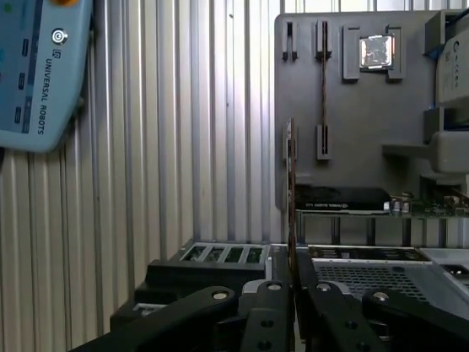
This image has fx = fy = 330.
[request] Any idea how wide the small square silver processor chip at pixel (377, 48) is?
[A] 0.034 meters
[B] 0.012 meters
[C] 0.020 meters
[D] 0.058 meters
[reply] A
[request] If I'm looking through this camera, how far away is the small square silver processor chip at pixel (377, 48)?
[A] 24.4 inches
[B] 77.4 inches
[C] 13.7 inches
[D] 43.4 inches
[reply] C
